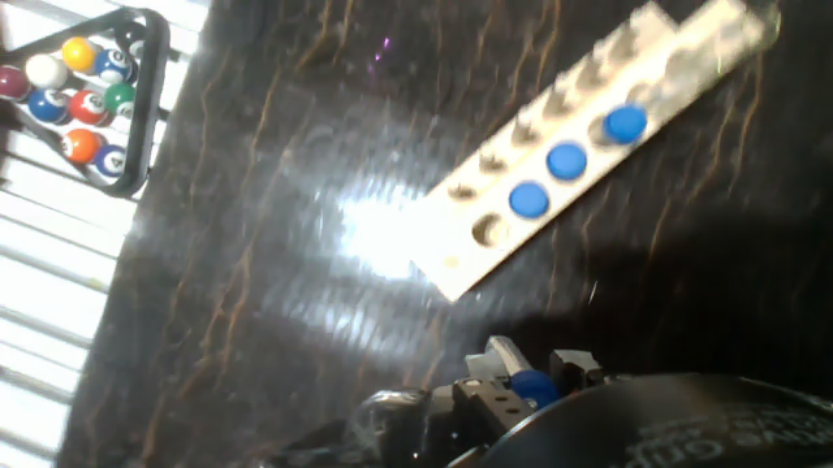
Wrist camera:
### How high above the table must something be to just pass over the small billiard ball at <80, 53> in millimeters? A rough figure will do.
It reaches 21 mm.

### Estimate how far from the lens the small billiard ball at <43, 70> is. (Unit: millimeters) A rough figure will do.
The camera is 422 mm from the small billiard ball at <43, 70>.

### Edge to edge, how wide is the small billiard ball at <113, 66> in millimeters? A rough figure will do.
I'd put it at 27 mm.

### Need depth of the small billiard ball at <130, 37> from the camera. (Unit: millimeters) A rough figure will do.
The depth is 429 mm.

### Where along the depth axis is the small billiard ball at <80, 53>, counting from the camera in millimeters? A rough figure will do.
Maybe 424 mm.

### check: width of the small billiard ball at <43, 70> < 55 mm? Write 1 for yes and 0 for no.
1

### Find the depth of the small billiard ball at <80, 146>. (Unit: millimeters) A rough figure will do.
Looks like 422 mm.

